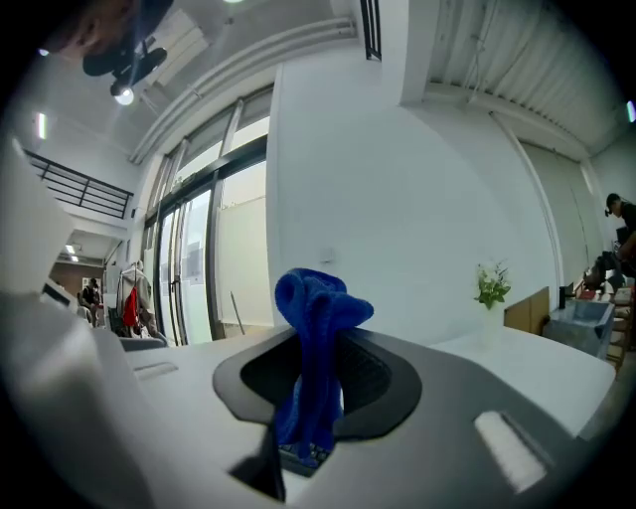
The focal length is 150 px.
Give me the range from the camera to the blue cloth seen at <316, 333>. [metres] Approximately 0.090 metres.
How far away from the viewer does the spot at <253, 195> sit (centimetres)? Approximately 147.5 centimetres.
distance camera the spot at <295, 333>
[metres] Approximately 0.088 metres.
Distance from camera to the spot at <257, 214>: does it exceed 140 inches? No.
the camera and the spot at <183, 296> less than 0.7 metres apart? No.
